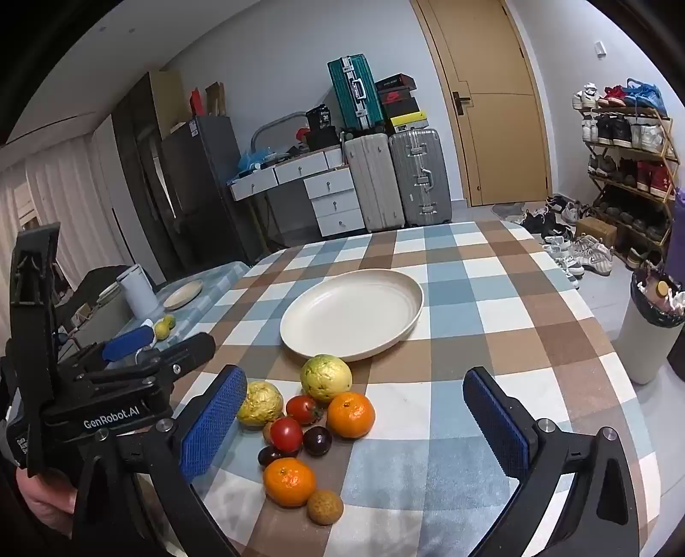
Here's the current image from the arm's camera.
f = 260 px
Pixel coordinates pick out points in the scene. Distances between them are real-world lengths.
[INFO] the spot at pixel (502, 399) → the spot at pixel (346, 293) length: 14.1 inches
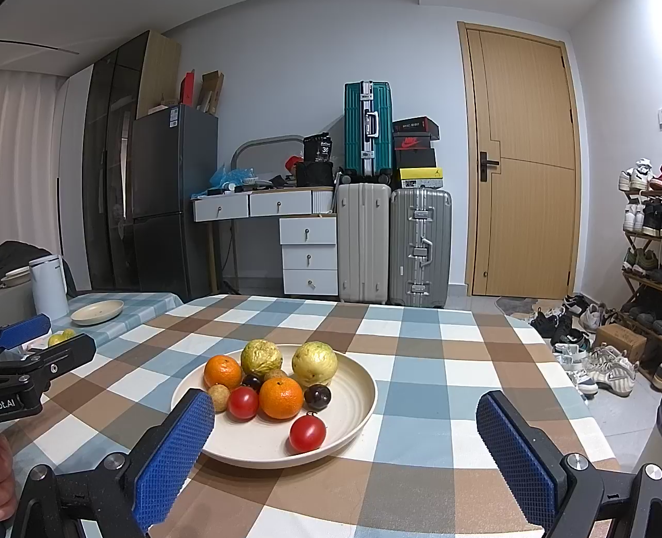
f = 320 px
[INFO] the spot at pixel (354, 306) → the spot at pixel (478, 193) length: 83.0 inches
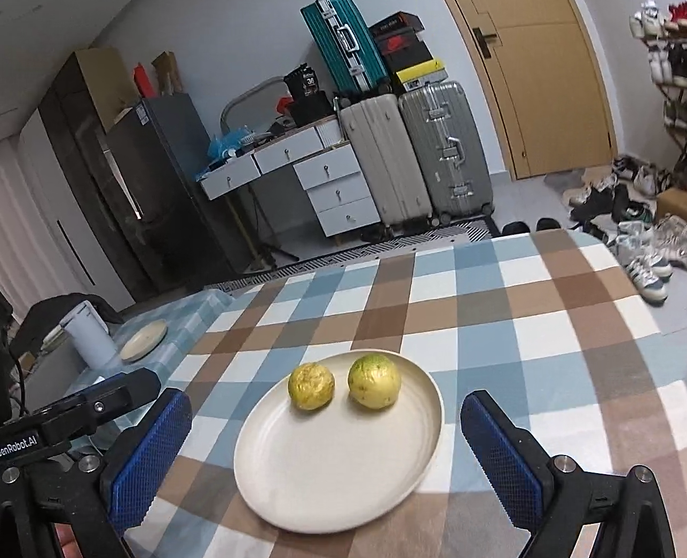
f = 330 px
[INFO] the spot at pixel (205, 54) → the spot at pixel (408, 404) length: 107.8 inches
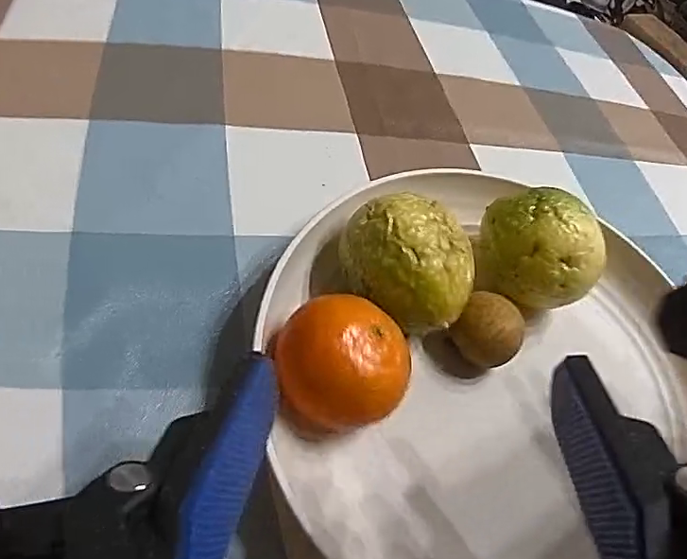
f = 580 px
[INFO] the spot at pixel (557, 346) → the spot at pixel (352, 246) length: 3.9 inches
